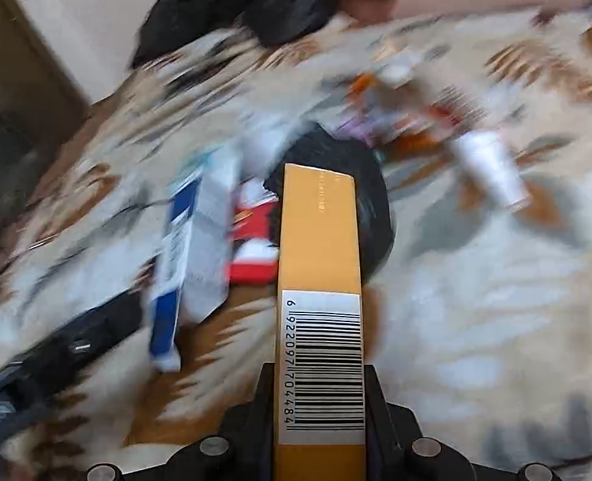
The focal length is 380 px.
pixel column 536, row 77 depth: 27 cm
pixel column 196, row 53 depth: 60 cm
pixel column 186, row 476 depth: 6 cm
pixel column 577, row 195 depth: 18 cm
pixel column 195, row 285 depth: 20 cm
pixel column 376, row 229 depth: 18 cm
